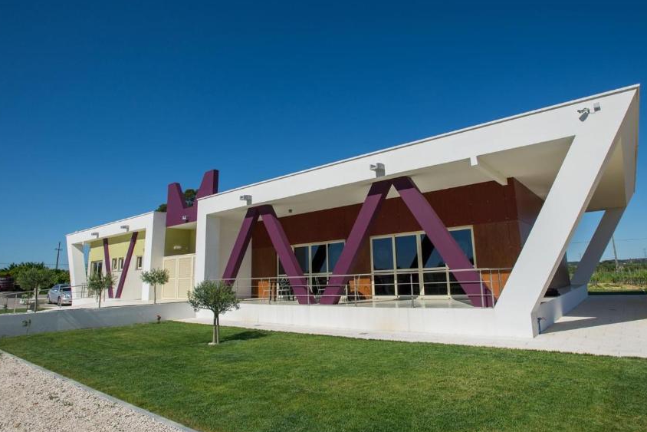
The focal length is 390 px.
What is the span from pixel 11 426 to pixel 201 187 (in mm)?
13812

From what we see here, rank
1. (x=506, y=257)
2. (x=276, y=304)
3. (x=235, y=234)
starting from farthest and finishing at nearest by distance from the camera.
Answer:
(x=235, y=234), (x=276, y=304), (x=506, y=257)

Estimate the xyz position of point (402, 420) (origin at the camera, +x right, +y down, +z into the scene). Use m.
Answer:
(0.87, 2.20, 4.32)

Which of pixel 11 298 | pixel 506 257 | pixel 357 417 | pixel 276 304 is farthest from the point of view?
pixel 11 298

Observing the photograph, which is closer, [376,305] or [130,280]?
[376,305]

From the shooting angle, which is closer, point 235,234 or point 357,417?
point 357,417

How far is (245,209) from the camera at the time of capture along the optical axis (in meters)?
15.9

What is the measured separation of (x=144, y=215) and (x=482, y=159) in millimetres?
17241

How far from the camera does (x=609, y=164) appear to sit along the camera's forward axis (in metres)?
10.7

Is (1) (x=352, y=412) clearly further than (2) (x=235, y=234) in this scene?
No

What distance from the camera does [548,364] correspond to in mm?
6115

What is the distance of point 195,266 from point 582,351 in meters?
15.5

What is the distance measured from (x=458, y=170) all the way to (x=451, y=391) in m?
7.03

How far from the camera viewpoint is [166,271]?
18.6m

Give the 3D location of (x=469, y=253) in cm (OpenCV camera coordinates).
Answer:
(482, 123, 1276)

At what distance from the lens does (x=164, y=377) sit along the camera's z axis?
6.92 m

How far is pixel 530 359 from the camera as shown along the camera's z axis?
651cm

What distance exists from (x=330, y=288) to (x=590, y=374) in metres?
8.00

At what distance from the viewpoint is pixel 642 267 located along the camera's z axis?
3379cm

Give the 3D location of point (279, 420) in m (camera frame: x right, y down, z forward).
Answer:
(-0.48, 2.28, 4.56)

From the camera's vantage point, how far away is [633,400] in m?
4.46

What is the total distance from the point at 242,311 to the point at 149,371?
7589mm

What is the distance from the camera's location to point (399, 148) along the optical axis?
1099 centimetres
